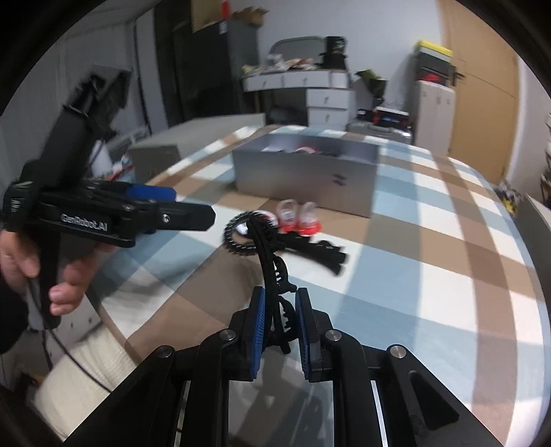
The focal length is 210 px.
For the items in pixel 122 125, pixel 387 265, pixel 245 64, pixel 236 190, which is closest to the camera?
pixel 387 265

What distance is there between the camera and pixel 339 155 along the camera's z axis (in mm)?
284

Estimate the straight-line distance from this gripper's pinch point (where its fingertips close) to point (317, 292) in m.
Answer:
0.039

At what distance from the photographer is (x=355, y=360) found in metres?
0.062

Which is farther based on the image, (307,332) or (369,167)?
(369,167)

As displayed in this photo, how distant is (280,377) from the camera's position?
11.0 cm

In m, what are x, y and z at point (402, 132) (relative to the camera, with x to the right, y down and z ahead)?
(0.789, -0.692, 1.085)

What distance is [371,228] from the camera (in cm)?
21.2

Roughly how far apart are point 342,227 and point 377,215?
5.3 cm

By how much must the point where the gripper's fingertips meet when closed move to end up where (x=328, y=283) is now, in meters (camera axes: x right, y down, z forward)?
(0.036, -0.001, 0.034)

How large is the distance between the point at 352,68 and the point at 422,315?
7.036ft

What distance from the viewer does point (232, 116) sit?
2.245 feet

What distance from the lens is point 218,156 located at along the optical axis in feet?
1.423

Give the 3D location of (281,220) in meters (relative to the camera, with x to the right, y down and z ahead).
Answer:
(0.000, -0.019, 0.218)

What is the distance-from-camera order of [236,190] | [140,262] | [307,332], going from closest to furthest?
[307,332] < [140,262] < [236,190]

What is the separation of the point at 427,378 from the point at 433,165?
1.573ft

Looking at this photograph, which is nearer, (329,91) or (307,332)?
(307,332)

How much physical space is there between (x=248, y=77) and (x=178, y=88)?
105.5 centimetres

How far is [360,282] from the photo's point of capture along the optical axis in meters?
0.161

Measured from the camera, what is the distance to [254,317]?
0.288 ft

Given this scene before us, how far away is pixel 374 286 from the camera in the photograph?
0.156 meters

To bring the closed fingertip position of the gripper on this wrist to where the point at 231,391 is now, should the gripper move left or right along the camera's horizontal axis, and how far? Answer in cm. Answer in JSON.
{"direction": "left", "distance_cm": 3.1}

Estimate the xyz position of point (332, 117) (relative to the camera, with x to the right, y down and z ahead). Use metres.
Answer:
(0.411, -0.966, 1.456)

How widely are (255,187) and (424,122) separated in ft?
5.008

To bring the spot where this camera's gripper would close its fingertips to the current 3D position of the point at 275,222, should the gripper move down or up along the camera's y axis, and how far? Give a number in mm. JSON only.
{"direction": "up", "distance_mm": 54}

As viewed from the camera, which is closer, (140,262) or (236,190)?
(140,262)

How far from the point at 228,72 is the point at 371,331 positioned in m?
2.173
